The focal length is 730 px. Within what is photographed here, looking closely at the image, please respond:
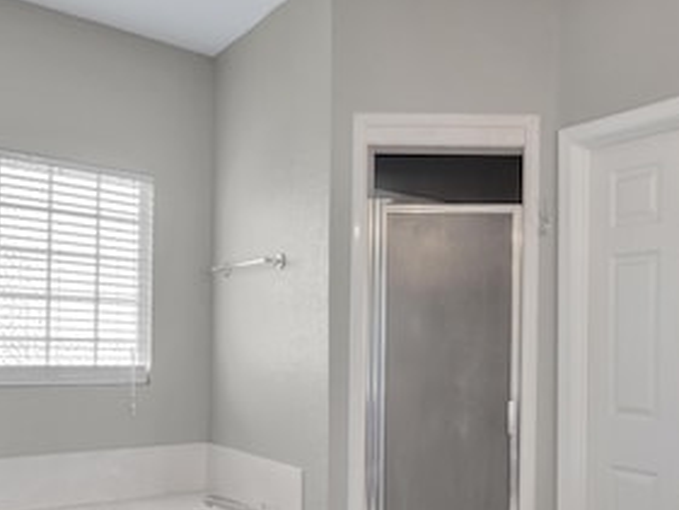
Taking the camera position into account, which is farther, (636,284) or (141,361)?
(141,361)

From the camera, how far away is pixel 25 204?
376 cm

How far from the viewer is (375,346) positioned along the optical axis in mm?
3012

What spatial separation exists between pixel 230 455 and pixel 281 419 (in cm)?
59

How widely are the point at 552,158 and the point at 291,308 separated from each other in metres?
1.32

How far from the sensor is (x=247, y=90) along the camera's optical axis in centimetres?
389

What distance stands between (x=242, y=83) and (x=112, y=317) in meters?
1.34

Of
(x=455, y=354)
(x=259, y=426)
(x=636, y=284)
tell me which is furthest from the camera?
(x=259, y=426)

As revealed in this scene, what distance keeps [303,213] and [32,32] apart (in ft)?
5.10

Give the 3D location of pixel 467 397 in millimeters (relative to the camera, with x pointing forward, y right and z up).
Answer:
(2910, 527, -586)

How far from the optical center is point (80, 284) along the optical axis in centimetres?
385

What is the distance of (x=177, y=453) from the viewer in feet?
12.9

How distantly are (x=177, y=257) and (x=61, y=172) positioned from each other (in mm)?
647

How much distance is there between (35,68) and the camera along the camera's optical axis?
3.81m

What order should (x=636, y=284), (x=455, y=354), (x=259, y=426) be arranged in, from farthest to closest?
(x=259, y=426) → (x=455, y=354) → (x=636, y=284)

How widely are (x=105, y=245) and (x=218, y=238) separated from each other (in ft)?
1.77

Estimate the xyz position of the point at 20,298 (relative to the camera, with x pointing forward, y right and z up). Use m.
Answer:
(3.71, -1.42, -0.22)

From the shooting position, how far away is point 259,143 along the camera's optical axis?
12.2ft

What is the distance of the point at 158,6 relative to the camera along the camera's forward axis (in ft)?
12.2

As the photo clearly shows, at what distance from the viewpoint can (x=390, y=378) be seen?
9.83ft

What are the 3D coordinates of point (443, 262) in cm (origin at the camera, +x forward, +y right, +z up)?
(300, 44, -3)

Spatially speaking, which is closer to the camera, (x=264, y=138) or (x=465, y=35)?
(x=465, y=35)

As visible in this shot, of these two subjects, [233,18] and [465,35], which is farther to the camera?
[233,18]
